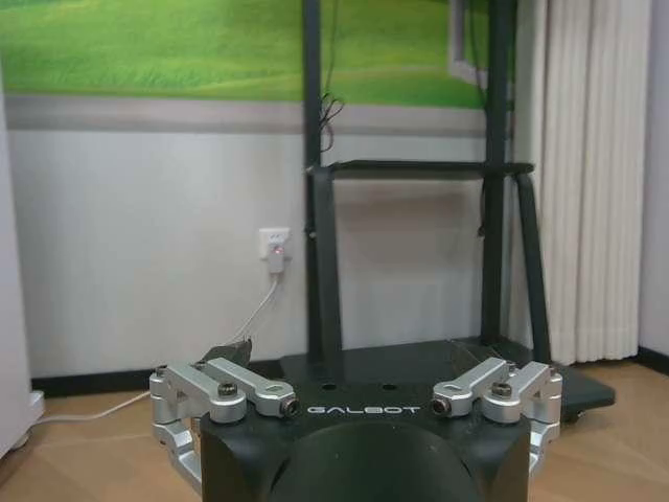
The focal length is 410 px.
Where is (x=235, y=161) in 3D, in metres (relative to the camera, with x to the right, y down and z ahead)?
(-0.251, -0.249, 1.090)

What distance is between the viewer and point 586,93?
1.12 metres

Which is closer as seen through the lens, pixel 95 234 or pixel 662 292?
pixel 95 234

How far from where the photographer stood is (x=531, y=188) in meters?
1.00

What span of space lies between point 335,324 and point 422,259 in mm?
474

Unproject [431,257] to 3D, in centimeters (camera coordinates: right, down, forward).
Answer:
(30.6, 0.9, 123.5)

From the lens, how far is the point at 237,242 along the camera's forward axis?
1.11 m

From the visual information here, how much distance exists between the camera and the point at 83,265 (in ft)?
3.42

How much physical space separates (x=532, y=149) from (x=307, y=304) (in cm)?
74.6

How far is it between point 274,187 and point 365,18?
0.53m

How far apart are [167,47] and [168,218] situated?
432mm

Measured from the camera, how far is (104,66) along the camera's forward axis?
100.1cm

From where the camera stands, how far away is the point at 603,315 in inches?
46.97

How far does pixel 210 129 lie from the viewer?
1.07 metres

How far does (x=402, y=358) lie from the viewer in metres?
1.10

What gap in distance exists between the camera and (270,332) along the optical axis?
3.804ft

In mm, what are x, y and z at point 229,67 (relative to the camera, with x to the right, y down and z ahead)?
(-262, -490, 1061)

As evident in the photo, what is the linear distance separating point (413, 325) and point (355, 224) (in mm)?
361

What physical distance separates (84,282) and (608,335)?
4.861 feet

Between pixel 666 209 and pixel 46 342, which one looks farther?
pixel 666 209
